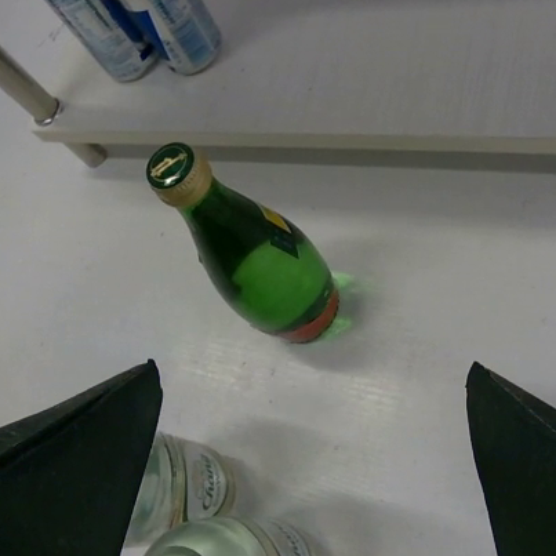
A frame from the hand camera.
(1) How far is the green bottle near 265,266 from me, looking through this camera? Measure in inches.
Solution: 11.9 inches.
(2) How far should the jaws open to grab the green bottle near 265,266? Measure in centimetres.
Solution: 5.0 centimetres.
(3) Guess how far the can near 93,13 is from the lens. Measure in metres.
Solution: 0.400 metres.
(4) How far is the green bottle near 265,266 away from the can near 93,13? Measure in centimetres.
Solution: 26.2 centimetres.
